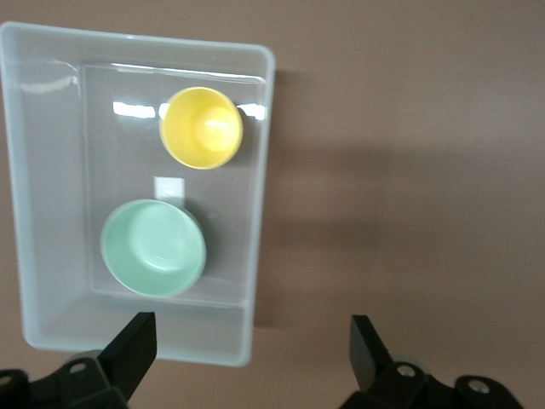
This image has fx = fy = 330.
The left/right gap between the gripper fingers and the cup seen at (152,240) measures 15.1 cm left.
Moving straight along its axis, the tool tip reaches the level of the small white label after 26.0 cm.
Depth-wise, along the approach, the cup seen at (152,240) lies in front of the fingers by 26.7 cm.
